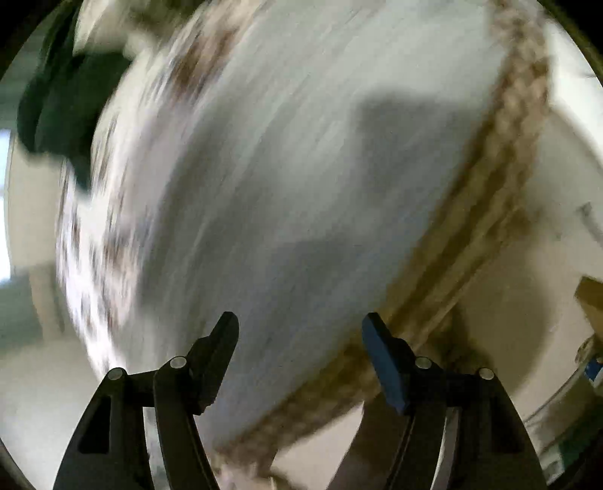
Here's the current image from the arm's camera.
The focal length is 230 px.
**Question:** i need the depth for pixel column 147, row 392
Give it in mm.
**Answer:** 57 mm

